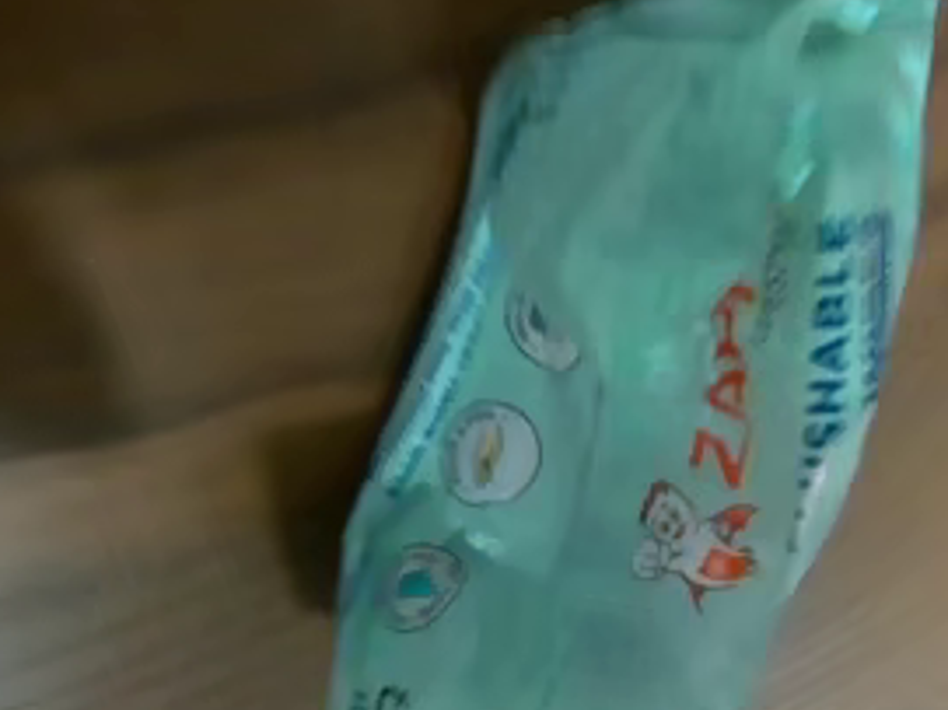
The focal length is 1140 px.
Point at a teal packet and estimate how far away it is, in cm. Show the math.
Location: (617, 459)
Endpoints: (407, 388), (830, 524)
Size in pixels = sqrt((830 - 407)^2 + (524 - 388)^2) = 444 px
Actual size ≈ 5.2 cm
Depth = focal length * actual size / size in pixels = 1140 * 5.2 / 444 = 13.4 cm
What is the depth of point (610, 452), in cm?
12.9
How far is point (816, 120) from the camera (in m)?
0.12
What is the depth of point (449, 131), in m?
0.13
